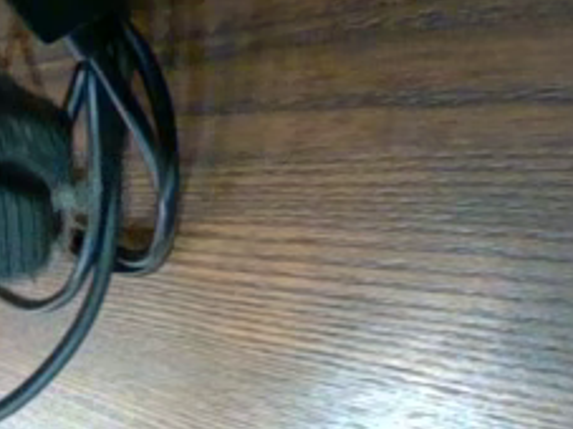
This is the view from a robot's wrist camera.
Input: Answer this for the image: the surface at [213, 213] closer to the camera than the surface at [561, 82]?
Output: No
